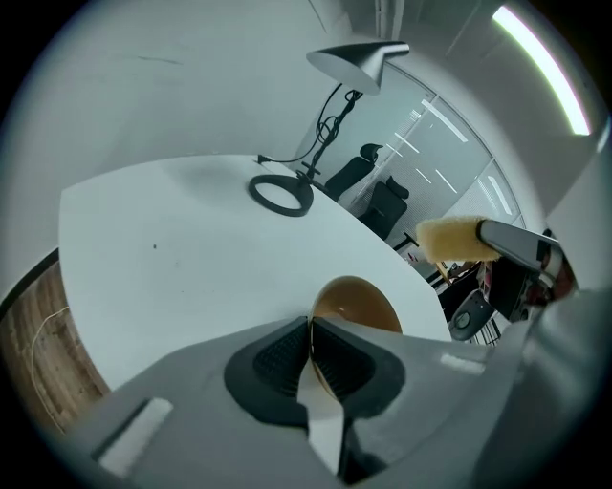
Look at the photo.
Prompt: which of the point at (x=310, y=158) and the brown bowl at (x=360, y=300) does the camera see from farther away
Response: The point at (x=310, y=158) is deeper.

Prompt: Is the point at (x=367, y=140) less than 3 m from the camera? Write 1 for yes and 0 for no.
Response: 1

Prompt: Between the point at (x=408, y=155) and the point at (x=257, y=344), what's closest to the camera?
Response: The point at (x=257, y=344) is closest.

Prompt: Give me the range from the camera to the point at (x=338, y=161).
Response: About 1.71 m from the camera.

Prompt: What's the depth of the point at (x=220, y=135) in this frame?
Response: 0.95 m.

